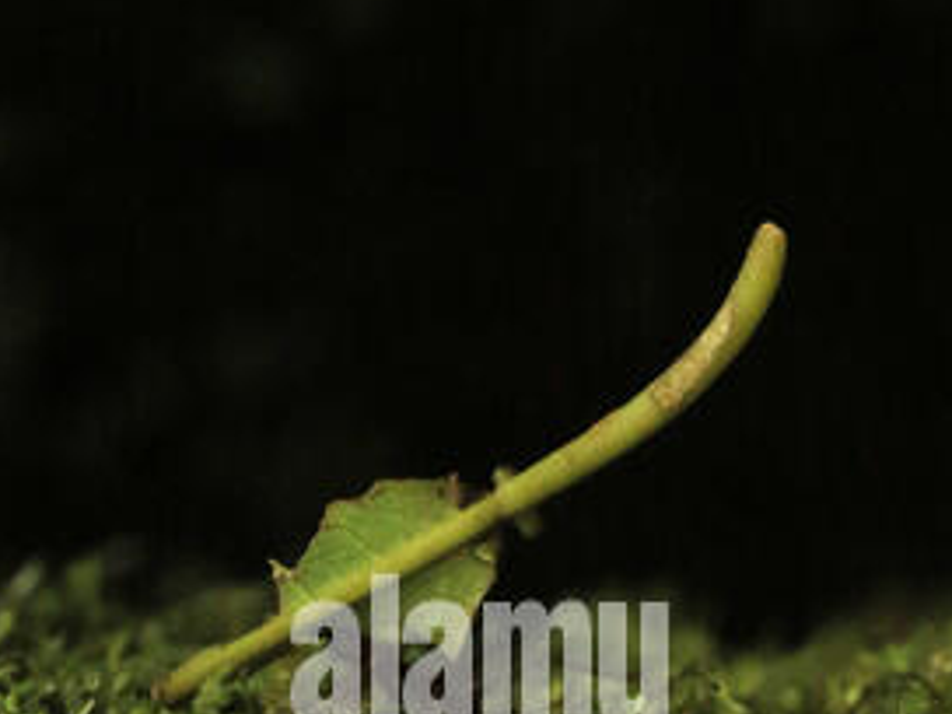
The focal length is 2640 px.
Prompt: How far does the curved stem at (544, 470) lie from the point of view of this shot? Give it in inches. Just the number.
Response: 6.6

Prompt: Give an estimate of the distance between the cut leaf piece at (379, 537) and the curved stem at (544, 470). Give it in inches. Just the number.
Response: 0.5

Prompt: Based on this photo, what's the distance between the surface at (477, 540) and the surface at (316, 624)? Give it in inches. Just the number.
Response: 0.5

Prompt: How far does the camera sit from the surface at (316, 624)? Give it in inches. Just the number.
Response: 6.7

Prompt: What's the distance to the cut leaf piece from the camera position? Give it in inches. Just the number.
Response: 6.7

